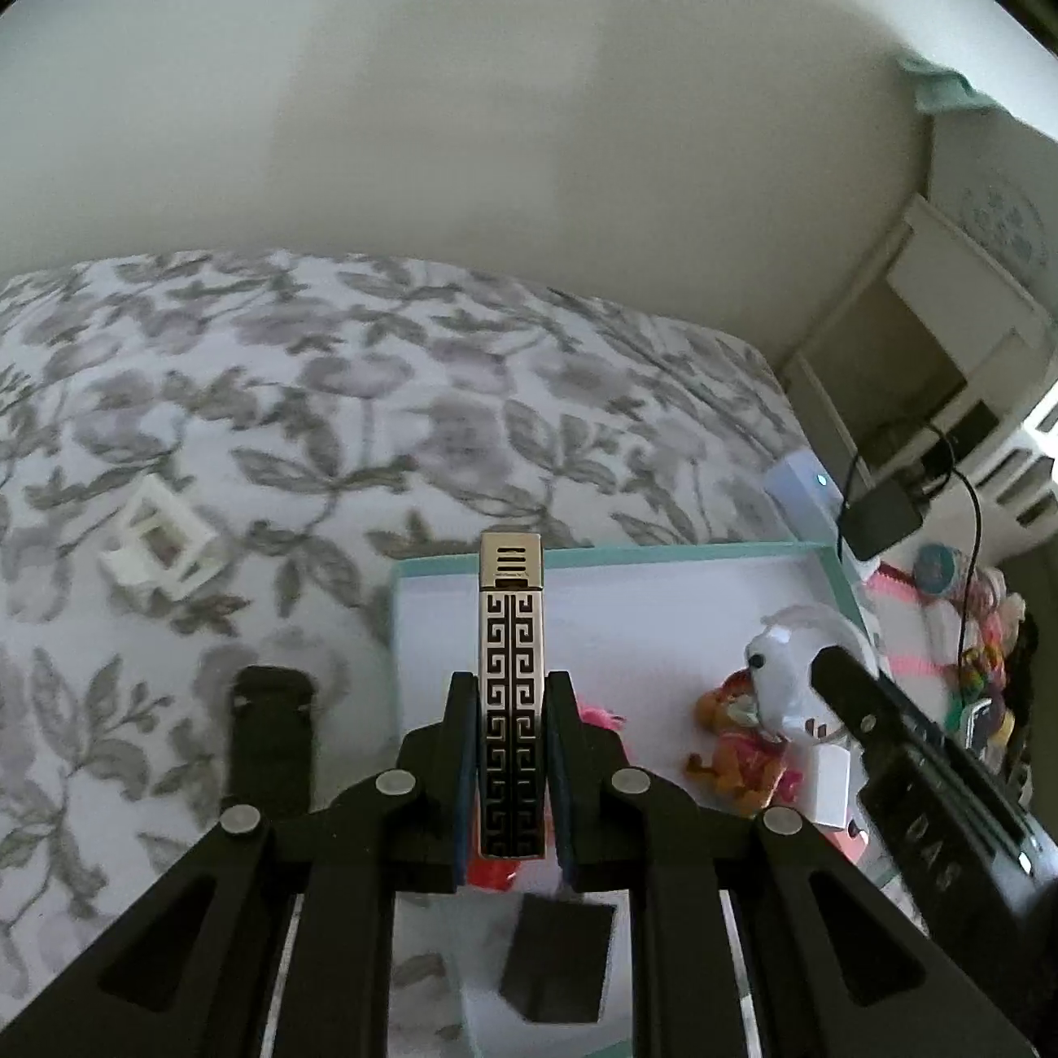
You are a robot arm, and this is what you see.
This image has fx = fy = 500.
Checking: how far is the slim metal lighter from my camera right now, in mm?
116
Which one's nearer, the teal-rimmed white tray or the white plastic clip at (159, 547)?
white plastic clip
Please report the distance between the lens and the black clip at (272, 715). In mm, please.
161
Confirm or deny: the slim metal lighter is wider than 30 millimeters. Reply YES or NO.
NO
